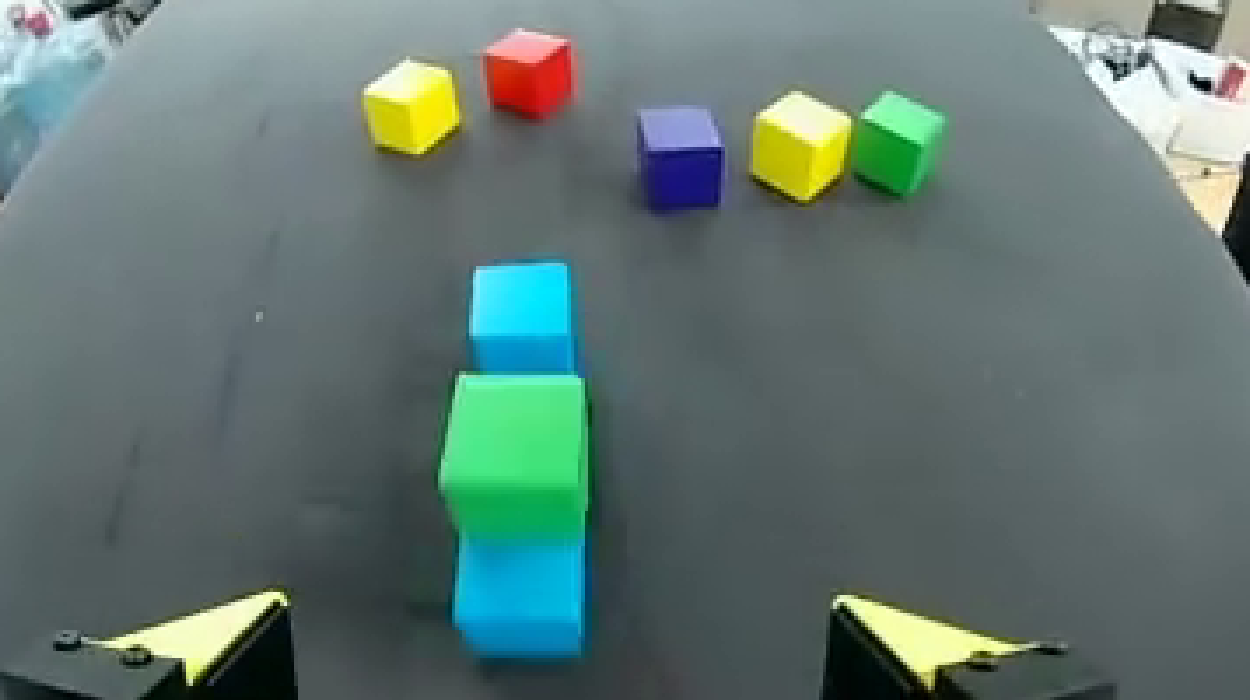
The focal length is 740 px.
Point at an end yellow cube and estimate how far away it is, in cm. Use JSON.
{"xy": [418, 96], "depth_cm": 31.5}
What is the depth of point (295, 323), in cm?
27.3
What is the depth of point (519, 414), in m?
0.17
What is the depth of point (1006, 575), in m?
0.19
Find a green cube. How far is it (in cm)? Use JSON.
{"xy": [516, 442], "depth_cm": 16.4}
